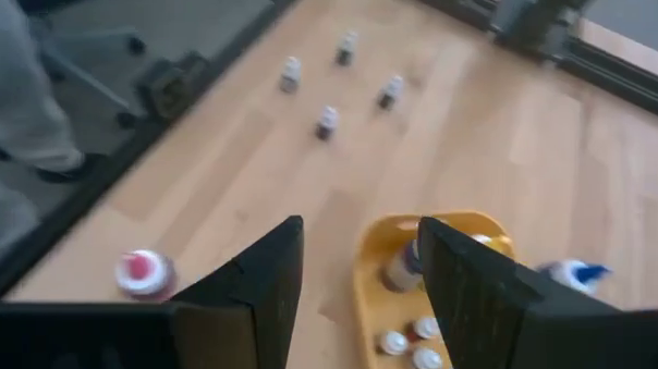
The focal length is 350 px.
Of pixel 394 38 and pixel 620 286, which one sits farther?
pixel 394 38

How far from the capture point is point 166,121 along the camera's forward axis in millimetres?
387

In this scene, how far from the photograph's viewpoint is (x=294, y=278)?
0.097m

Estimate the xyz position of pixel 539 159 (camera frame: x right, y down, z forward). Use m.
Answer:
(0.289, -0.034, 0.485)

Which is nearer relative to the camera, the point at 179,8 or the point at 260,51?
the point at 260,51

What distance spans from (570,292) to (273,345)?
0.202 feet

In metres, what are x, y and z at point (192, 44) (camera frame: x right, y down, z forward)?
(-0.599, -0.616, 1.536)

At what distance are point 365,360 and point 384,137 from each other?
0.842ft

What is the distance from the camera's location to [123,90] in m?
1.344

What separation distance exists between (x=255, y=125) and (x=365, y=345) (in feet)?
0.872

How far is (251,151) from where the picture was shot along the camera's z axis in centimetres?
40.1

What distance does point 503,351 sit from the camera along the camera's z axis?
0.066m

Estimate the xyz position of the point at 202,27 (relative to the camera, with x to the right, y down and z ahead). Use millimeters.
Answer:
(-577, -714, 1594)

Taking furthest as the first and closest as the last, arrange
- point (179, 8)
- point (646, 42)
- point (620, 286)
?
point (179, 8) > point (646, 42) > point (620, 286)

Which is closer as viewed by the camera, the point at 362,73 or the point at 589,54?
the point at 362,73

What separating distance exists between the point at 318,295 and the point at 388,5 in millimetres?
490

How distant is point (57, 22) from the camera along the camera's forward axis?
1.445m

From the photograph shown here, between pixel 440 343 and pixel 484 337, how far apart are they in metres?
0.298

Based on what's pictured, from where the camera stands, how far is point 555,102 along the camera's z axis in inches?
21.73

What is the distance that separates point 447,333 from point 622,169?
1.893 ft

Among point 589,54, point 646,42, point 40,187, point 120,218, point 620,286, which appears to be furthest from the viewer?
point 40,187

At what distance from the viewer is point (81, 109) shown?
121.9 cm

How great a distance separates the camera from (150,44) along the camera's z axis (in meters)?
1.493
